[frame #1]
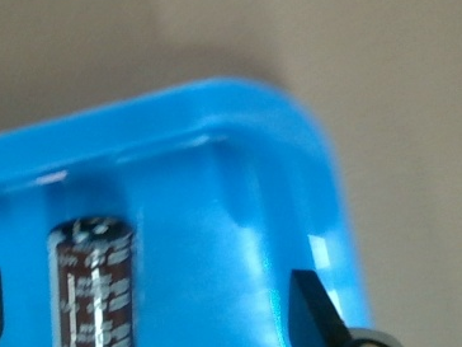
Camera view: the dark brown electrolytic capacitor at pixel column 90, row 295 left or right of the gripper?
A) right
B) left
B
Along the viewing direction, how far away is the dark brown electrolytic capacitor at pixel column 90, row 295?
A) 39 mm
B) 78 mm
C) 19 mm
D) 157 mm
D
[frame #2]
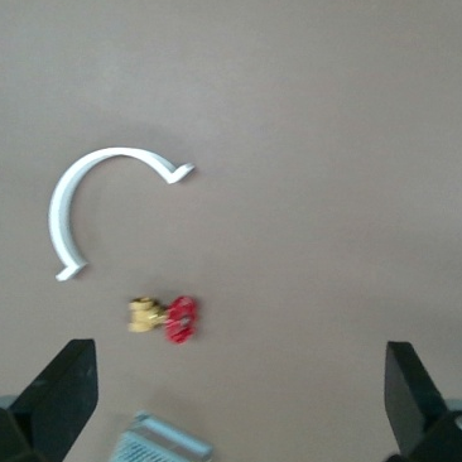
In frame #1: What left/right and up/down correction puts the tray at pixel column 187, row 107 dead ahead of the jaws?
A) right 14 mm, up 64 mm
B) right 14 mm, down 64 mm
A
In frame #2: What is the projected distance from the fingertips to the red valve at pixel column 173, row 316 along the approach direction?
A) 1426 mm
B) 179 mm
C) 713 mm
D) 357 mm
D
